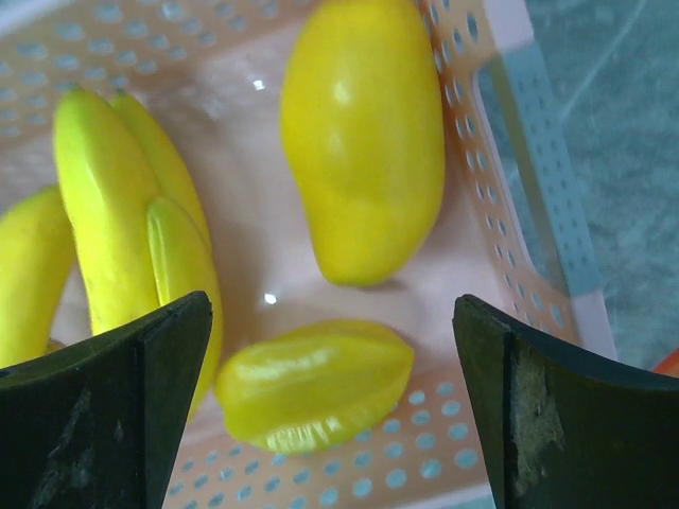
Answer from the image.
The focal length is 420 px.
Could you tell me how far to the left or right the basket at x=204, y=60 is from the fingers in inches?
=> 2.6 in left
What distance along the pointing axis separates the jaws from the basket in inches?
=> About 4.5 in
